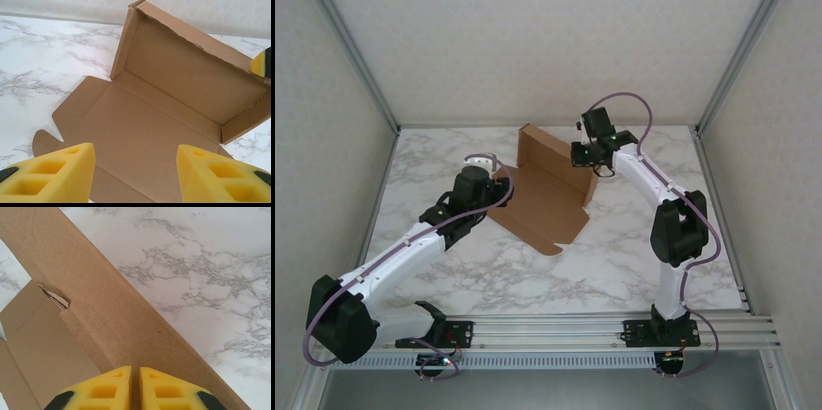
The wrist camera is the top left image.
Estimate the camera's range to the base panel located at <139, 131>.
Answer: Roughly 13.0 inches.
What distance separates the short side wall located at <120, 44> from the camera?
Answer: Roughly 11.8 inches.
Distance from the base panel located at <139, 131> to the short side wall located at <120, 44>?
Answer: Roughly 6.7 inches.
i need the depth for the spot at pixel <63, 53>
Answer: Roughly 15.1 inches.
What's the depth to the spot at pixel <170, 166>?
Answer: Roughly 12.1 inches.
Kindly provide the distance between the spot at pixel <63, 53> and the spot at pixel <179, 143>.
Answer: Roughly 12.8 inches.
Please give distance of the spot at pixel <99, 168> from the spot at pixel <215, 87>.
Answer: Roughly 10.2 inches.
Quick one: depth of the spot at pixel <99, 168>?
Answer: Roughly 11.1 inches.
